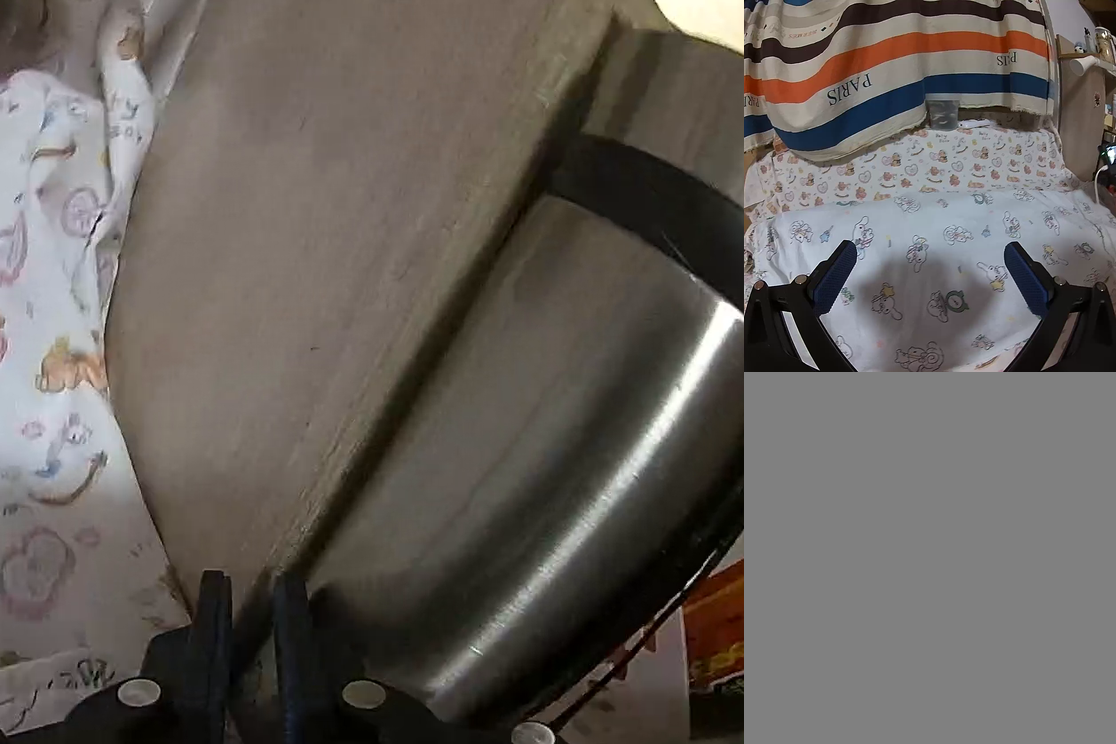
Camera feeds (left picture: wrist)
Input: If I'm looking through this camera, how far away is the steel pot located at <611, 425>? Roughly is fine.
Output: 85 millimeters.
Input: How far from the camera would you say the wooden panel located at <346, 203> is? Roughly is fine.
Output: 129 millimeters.
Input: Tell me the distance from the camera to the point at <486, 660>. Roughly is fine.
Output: 92 millimeters.
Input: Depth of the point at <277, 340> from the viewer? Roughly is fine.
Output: 139 millimeters.
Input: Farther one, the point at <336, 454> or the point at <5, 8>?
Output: The point at <5, 8>.
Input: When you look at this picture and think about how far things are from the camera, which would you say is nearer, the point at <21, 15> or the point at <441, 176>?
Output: The point at <441, 176>.
